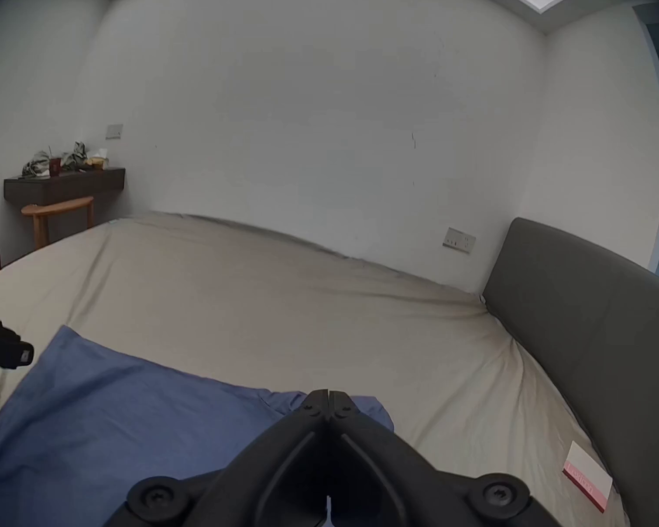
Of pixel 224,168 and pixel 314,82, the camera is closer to pixel 314,82.
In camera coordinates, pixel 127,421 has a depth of 0.23 m.
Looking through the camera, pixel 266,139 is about 1.10 m away.
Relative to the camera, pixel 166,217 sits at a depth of 1.15 m.
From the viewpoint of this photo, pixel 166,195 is 1.21 m away.
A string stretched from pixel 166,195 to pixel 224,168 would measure 0.41 m.
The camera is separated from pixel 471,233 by 1.18 m.
